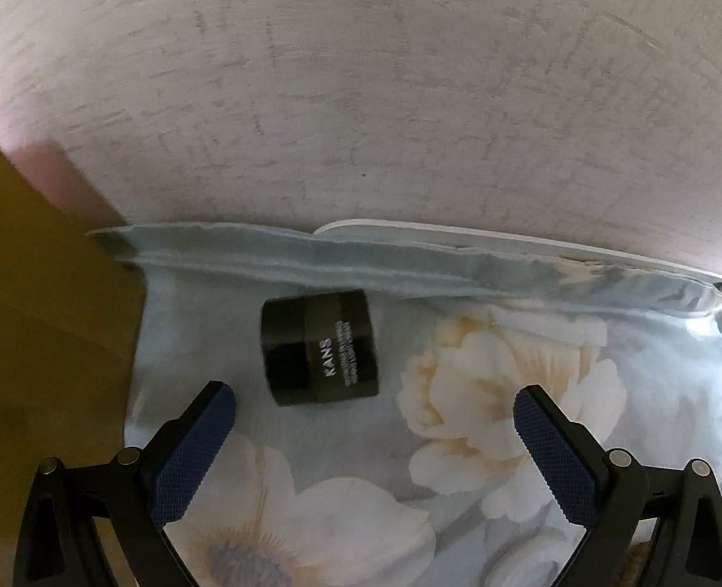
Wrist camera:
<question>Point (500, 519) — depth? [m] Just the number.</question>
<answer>0.098</answer>
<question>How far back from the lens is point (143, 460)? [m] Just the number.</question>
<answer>0.064</answer>
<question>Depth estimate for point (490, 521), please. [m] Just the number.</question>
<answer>0.098</answer>
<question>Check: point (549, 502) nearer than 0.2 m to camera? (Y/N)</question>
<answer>Y</answer>
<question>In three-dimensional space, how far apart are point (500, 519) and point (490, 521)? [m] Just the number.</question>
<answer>0.004</answer>
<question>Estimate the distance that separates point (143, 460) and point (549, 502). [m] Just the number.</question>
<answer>0.142</answer>
